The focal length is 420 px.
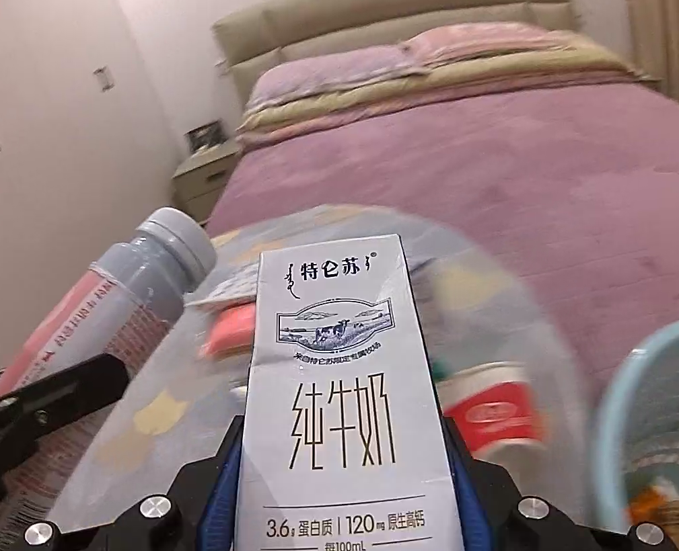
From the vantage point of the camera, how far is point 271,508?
88mm

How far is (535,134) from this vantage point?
3.288 ft

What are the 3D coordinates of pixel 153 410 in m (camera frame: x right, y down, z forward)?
(-0.163, 0.112, 0.320)

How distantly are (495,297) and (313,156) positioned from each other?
1061 mm

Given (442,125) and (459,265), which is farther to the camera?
(442,125)

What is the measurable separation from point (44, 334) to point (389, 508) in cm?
13.9

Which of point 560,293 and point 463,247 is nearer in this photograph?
point 463,247

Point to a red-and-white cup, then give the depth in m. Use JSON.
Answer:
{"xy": [496, 410], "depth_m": 0.194}

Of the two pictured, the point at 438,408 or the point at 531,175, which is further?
the point at 531,175

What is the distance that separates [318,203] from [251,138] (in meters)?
0.72

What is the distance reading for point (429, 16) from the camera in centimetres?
171.4

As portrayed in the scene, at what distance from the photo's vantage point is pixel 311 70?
1.52 meters

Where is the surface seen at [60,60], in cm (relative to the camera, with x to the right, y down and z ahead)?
(-113.7, -93.6, 125.6)

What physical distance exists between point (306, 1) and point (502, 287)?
1.98 meters

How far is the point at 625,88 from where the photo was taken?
4.110 feet

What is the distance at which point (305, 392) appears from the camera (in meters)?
0.11

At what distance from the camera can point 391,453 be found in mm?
97

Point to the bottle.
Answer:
[112,322]

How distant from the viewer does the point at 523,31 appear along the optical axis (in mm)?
1431

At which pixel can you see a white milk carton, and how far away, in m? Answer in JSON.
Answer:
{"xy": [344, 430], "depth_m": 0.103}
